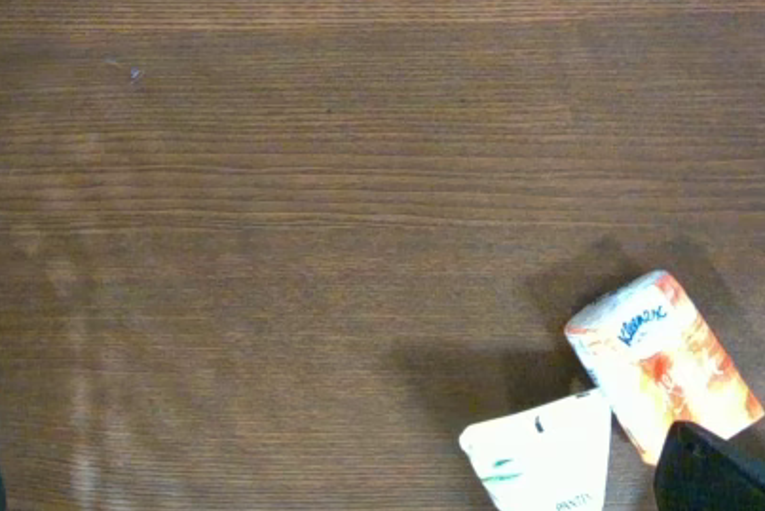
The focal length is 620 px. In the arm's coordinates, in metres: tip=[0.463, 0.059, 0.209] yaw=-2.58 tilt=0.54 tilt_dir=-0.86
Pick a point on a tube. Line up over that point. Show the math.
Tube: pixel (538, 451)
Spot straight below the gripper: (349, 356)
Gap right in the picture ≈ 0.082 m
Gap up in the picture ≈ -0.036 m
Picture right, in the arm's axes = (cos(yaw), sin(yaw)) = (cos(-2.58), sin(-2.58)) = (-0.846, -0.533)
Picture up, in the arm's axes = (-sin(yaw), cos(yaw)) = (0.533, -0.846)
Move = gap right × picture right + gap up × picture up = 0.082 × (-0.846, -0.533) + (-0.036) × (0.533, -0.846) = (-0.089, -0.013) m
Goal = tip + move = (0.463, 0.059) + (-0.089, -0.013) = (0.374, 0.046) m
Distance to move = √((-0.089)² + (-0.013)²) = 0.090 m
Lined up already (within 0.02 m)? 0.090 ≥ 0.02, so no
